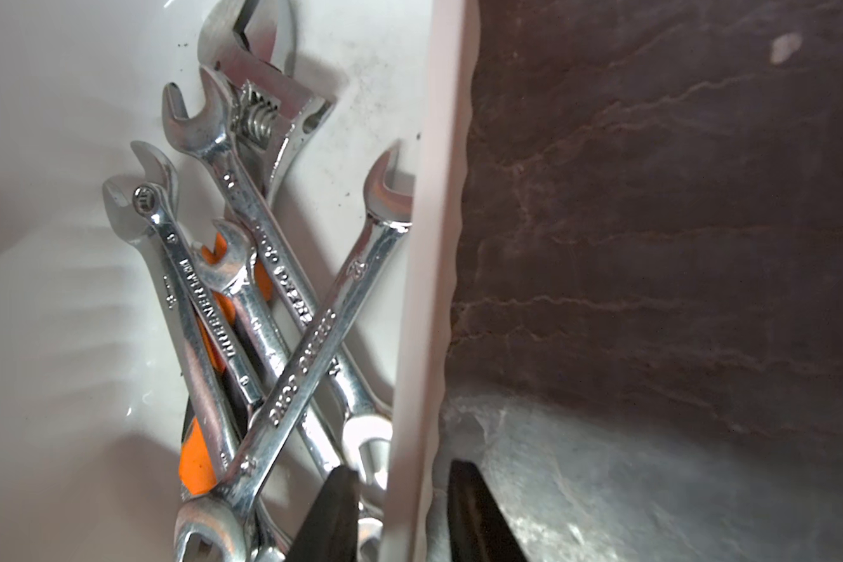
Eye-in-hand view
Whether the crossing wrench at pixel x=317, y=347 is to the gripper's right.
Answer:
no
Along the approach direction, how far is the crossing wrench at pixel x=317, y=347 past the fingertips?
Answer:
5.0 centimetres
